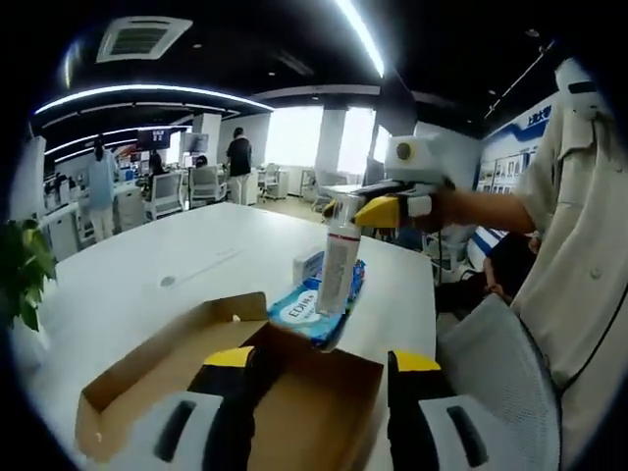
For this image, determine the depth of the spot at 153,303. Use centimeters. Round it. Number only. 32
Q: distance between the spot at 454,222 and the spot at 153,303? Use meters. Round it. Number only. 0.60
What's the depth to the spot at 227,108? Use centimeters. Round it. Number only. 397
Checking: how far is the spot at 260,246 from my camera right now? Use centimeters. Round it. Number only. 65
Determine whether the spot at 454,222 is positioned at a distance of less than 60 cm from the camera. Yes
